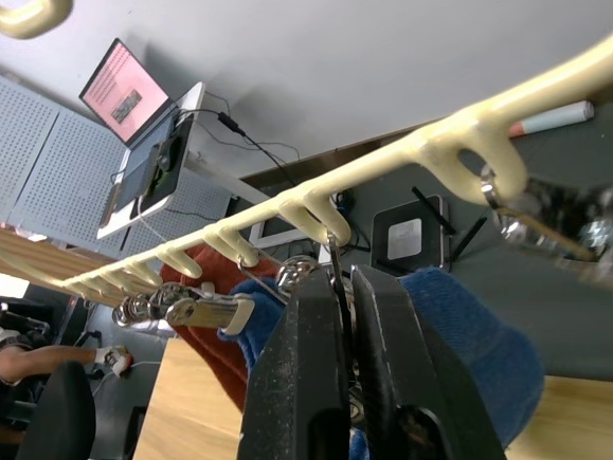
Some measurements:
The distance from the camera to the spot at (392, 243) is 110 cm.
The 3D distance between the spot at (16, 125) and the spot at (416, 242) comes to 142 cm.
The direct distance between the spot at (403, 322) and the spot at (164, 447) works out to 61 cm.
